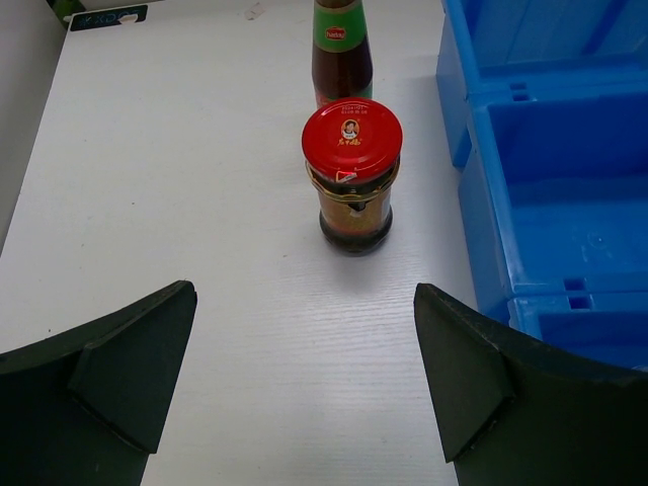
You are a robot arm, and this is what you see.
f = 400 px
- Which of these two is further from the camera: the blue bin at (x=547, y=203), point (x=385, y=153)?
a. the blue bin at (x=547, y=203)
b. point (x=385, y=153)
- a. the blue bin at (x=547, y=203)
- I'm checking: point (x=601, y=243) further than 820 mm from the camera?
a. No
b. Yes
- a. No
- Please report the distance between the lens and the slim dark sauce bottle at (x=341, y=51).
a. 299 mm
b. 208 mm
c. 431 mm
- a. 299 mm
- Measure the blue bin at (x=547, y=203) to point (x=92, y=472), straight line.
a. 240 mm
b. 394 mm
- b. 394 mm
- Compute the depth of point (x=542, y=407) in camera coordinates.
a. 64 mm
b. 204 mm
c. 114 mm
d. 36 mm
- a. 64 mm
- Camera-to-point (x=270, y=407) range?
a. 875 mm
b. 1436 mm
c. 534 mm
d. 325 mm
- d. 325 mm
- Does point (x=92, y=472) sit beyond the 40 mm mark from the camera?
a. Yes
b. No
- a. Yes
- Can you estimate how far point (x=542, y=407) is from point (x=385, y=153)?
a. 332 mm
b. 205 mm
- b. 205 mm
